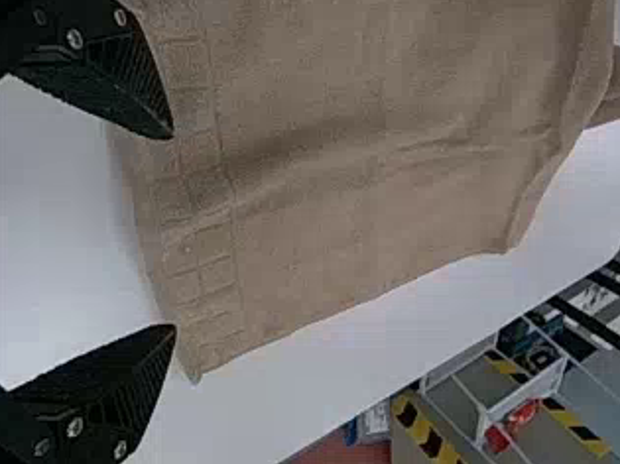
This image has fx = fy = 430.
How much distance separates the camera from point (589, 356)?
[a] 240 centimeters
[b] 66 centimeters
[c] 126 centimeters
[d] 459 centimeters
a

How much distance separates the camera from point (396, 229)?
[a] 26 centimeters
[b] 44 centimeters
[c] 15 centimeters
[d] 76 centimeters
b

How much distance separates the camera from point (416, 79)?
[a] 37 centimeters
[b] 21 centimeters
a

